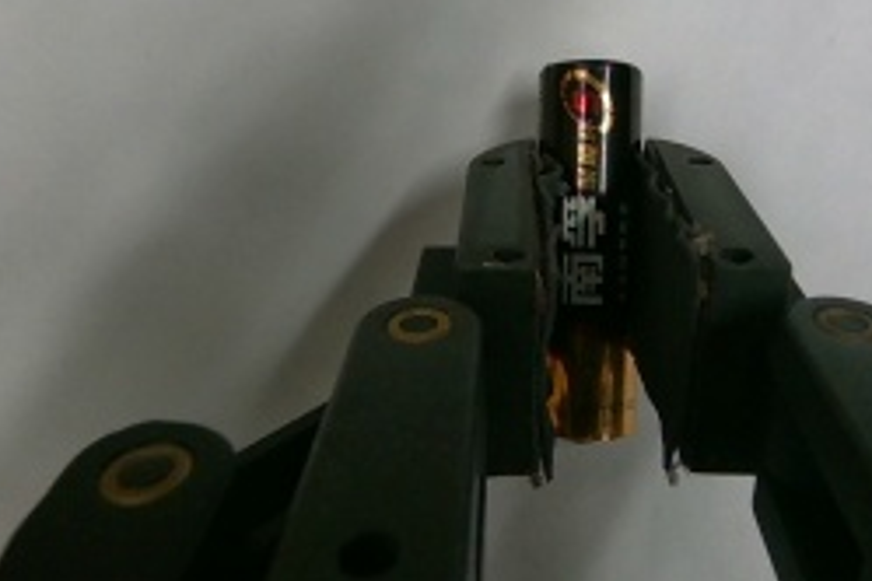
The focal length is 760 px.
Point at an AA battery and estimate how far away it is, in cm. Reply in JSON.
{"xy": [586, 85], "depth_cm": 9.0}
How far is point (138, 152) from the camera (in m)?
0.116
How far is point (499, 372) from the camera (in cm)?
7.8
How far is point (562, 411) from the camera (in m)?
0.092
